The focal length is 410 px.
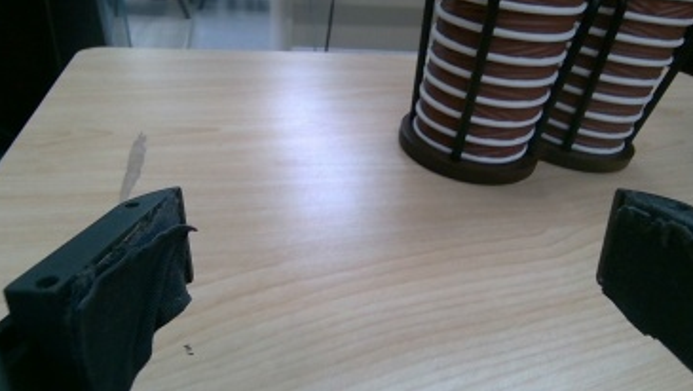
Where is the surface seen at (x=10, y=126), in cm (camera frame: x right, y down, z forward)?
(-100.2, -20.7, 123.1)

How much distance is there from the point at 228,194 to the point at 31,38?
1.239 metres

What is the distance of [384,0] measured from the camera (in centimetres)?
159.4

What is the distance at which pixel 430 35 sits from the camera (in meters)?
0.289

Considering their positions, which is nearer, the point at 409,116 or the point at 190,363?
the point at 190,363

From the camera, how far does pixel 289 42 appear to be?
1590 millimetres

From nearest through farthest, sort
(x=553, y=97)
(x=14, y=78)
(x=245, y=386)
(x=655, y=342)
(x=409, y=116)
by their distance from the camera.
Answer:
(x=245, y=386)
(x=655, y=342)
(x=553, y=97)
(x=409, y=116)
(x=14, y=78)

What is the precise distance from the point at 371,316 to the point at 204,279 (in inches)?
3.11

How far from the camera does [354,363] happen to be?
0.542 feet

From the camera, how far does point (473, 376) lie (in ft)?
0.543

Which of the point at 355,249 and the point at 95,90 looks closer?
the point at 355,249

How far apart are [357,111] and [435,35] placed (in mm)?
112

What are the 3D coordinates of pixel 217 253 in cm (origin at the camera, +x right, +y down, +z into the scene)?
(-6.5, 2.9, 20.8)

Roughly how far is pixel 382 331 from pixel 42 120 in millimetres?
283

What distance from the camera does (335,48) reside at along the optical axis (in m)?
1.652

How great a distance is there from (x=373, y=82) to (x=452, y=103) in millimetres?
173

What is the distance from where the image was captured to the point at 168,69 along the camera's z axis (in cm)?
40.1

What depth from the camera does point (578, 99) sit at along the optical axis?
11.83 inches

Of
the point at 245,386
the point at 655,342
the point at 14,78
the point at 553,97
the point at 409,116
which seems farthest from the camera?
the point at 14,78

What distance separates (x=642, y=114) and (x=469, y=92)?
0.171m

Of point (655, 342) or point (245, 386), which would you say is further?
point (655, 342)

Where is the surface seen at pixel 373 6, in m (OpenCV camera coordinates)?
(0.104, -0.735, 1.598)

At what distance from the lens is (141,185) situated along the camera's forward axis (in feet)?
0.807
